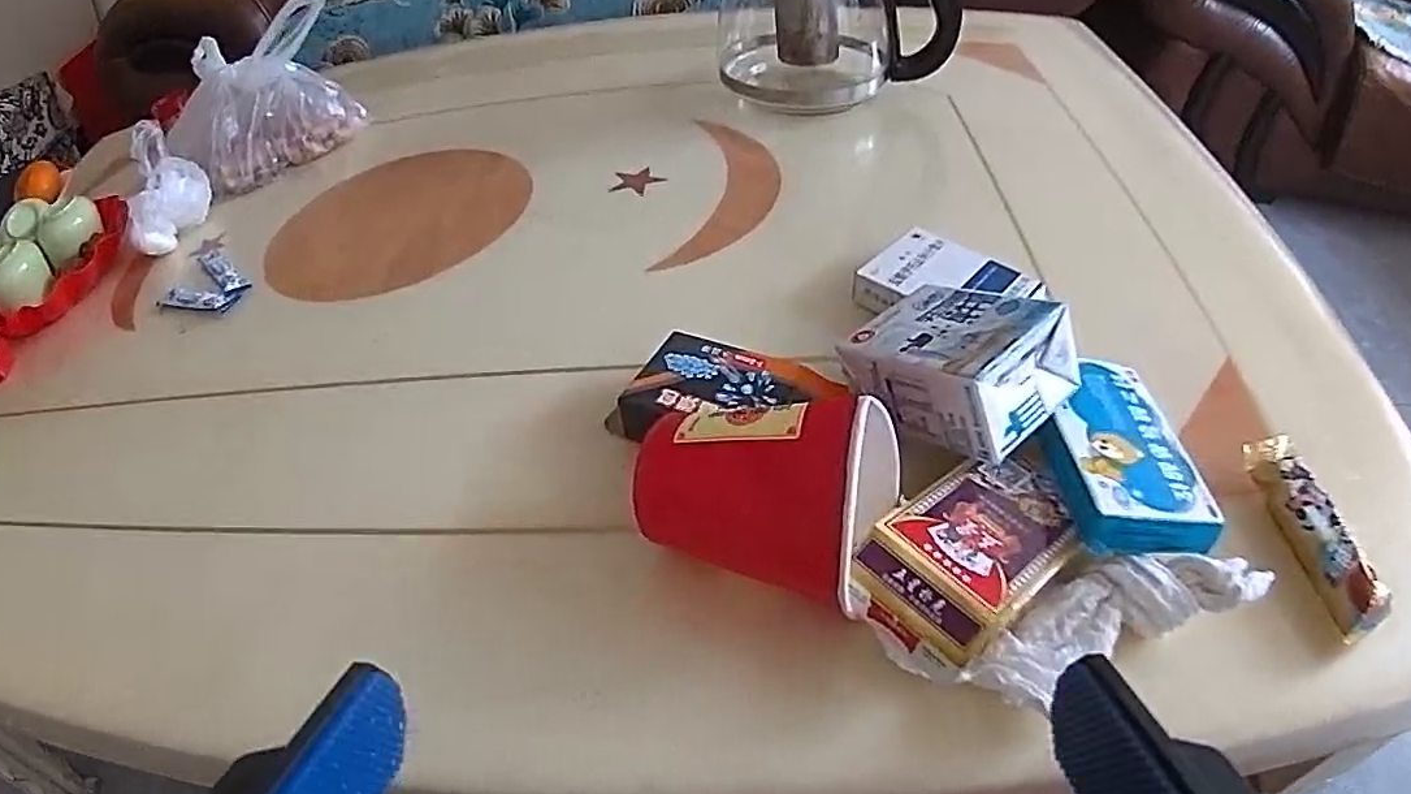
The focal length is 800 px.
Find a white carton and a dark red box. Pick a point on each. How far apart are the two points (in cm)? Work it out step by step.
White carton: at (960, 365), depth ≈ 29.1 cm
Dark red box: at (974, 556), depth ≈ 27.2 cm
Gap in the image plane ≈ 6.9 cm
Depth gap = 29.1 − 27.2 = 1.9 cm
Distance = √(gap in the image plane² + depth gap²) = √(6.9² + 1.9²) = 7.2 cm
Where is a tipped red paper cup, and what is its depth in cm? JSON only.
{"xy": [752, 503], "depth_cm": 26.8}
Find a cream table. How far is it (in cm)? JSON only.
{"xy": [419, 441], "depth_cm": 37.1}
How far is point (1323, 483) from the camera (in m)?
0.320
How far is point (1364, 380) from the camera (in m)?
0.365
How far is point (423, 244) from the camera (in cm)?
49.0
